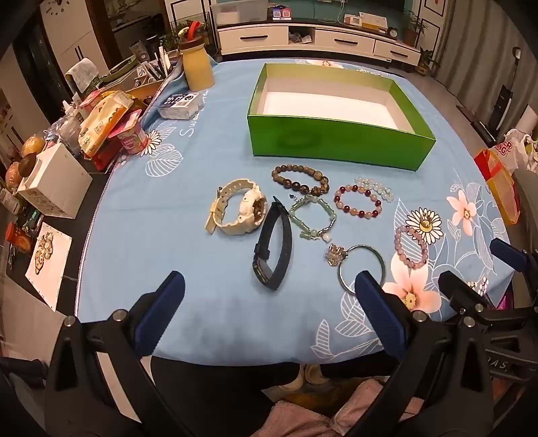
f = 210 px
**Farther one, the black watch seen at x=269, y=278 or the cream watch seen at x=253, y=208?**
the cream watch

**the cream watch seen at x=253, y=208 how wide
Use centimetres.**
approximately 6.5 centimetres

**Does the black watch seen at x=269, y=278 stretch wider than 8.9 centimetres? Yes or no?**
no

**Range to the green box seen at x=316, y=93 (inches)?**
approximately 15.0 inches

